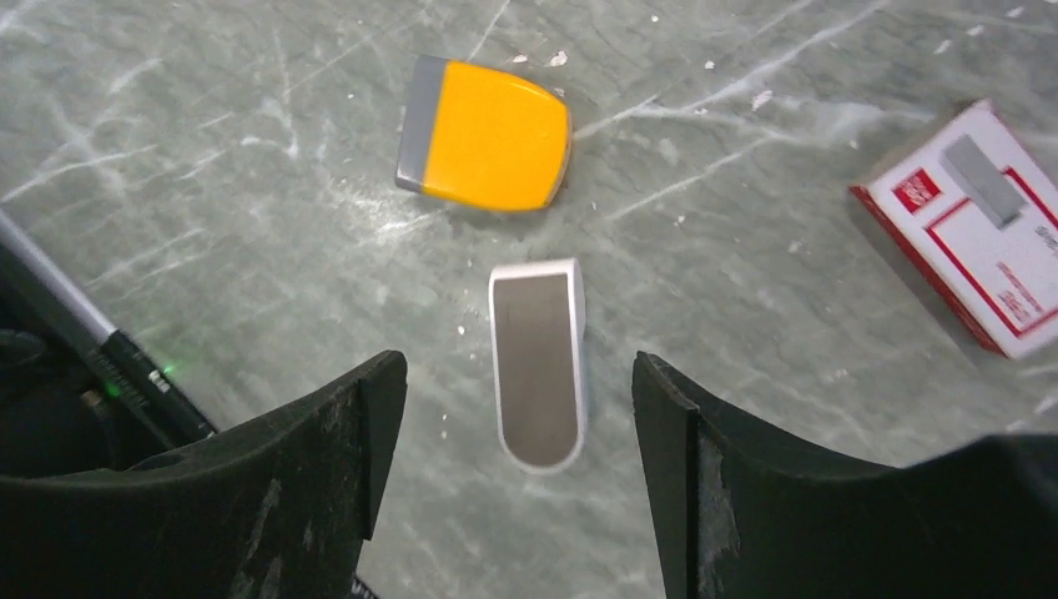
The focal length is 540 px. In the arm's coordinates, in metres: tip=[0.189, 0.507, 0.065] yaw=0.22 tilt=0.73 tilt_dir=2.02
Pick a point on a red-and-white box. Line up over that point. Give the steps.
Red-and-white box: pixel (986, 250)
Going straight down, the gripper lands at: (532, 347)
Gap right in the image: about 0.131 m
Gap up in the image: about 0.031 m
Image right, in the arm's axes = (cos(yaw), sin(yaw)) = (cos(0.22), sin(0.22)) = (0.976, 0.218)
Image up, in the arm's axes = (-sin(yaw), cos(yaw)) = (-0.218, 0.976)
Move = gap right * image right + gap up * image up = 0.131 * (0.976, 0.218) + 0.031 * (-0.218, 0.976) = (0.121, 0.059) m
Target = tip + move = (0.189, 0.507) + (0.121, 0.059) = (0.310, 0.566) m
Length of the move = sqrt(0.121^2 + 0.059^2) = 0.135 m
Lined up already (within 0.02 m)? 0.135 >= 0.02, so no
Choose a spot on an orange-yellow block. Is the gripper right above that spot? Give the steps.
Orange-yellow block: pixel (493, 135)
Going straight down, the gripper lands at: (532, 347)
Gap right in the image: about -0.014 m
Gap up in the image: about 0.066 m
Image right, in the arm's axes = (cos(yaw), sin(yaw)) = (cos(0.22), sin(0.22)) = (0.976, 0.218)
Image up, in the arm's axes = (-sin(yaw), cos(yaw)) = (-0.218, 0.976)
Move = gap right * image right + gap up * image up = -0.014 * (0.976, 0.218) + 0.066 * (-0.218, 0.976) = (-0.028, 0.061) m
Target = tip + move = (0.189, 0.507) + (-0.028, 0.061) = (0.161, 0.568) m
Length of the move = sqrt((-0.028)^2 + 0.061^2) = 0.067 m
Lined up (within 0.02 m)? 0.067 >= 0.02, so no
